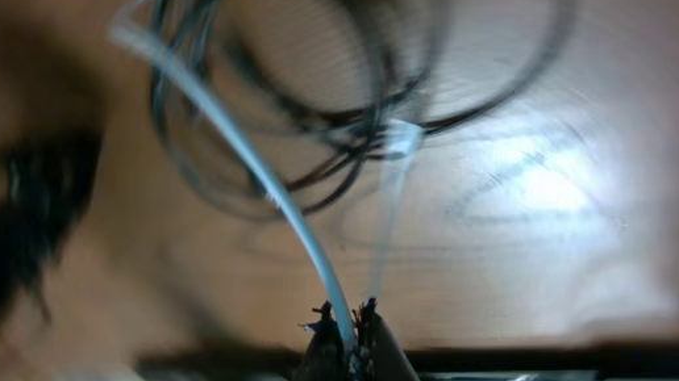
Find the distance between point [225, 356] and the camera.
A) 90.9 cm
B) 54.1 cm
B

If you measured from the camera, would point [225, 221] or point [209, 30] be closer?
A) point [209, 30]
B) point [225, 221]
A

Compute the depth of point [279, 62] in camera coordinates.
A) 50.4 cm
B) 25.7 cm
B

